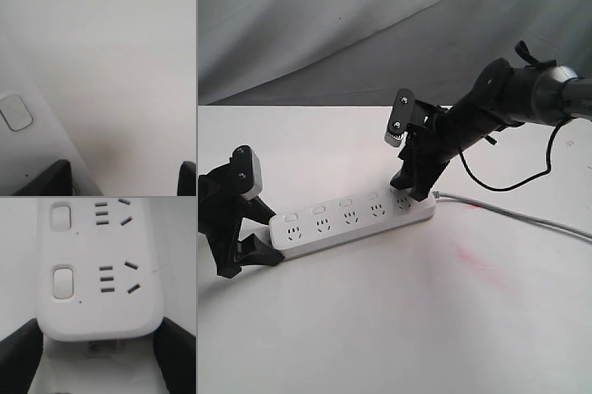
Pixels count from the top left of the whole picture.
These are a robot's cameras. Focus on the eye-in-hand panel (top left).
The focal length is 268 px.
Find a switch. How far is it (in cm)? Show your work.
Pixel: (16, 112)
Edges: (6, 97), (24, 128)
Span in the image = sqrt((24 - 6)^2 + (128 - 97)^2) = 36 px
Real span: about 1.6 cm
Depth = focal length * real span / span in the image = 268 * 1.6 / 36 = 11.9 cm
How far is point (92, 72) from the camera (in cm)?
16.6
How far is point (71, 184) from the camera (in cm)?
12.0
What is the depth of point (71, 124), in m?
0.155
